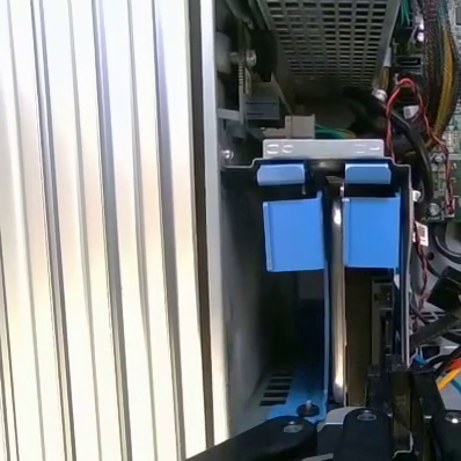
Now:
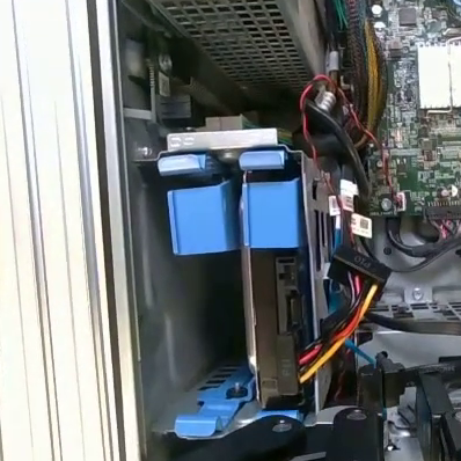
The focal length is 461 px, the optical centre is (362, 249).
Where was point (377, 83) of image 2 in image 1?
[450, 88]
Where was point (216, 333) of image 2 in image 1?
[267, 341]
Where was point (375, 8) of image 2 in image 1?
hidden
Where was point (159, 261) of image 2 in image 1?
[234, 271]
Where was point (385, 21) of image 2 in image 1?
hidden
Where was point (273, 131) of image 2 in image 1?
[380, 142]
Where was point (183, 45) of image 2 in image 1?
[266, 38]
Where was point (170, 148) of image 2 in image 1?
[266, 155]
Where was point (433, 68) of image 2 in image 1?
out of view
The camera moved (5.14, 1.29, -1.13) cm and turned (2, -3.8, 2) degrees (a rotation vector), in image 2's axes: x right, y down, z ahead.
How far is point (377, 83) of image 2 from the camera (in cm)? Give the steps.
In image 1: (450, 88)
Lens distortion: small
Corrected for the turn = (450, 88) rotated by (-2, 3.8, -2) degrees = (475, 100)
Shift in x = 475 - 377 = 98 px
Pixels from centre = 475 - 362 = 113 px
Depth = (focal length · move right - pixels from centre · move ahead) / shift = (461 · 5.14 - 113 · (-1.13)) / 98 = (2369.54 - (-127.69)) / 98 = 2497.23 / 98 = 25.5 cm
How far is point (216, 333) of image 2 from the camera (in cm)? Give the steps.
In image 1: (267, 341)
Lens distortion: small
Corrected for the turn = (267, 341) rotated by (-2, 3.8, -2) degrees = (301, 359)
Shift in x = 301 - 216 = 85 px
Pixels from centre = 301 - 362 = -61 px
Depth = (focal length · move right - pixels from centre · move ahead) / shift = (461 · 5.14 - (-61) · (-1.13)) / 85 = (2369.54 - 68.93) / 85 = 2300.61 / 85 = 27.1 cm
